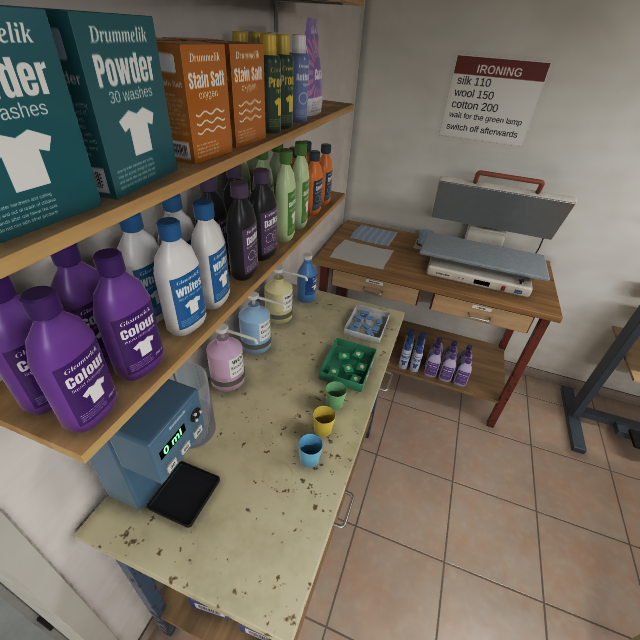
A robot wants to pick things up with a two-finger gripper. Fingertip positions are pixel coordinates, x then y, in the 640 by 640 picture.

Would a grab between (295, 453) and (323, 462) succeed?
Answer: Yes

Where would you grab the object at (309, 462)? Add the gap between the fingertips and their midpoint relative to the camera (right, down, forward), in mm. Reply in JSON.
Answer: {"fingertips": [[295, 454], [322, 462]], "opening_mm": 77, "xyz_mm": [-30, 381, 1050]}

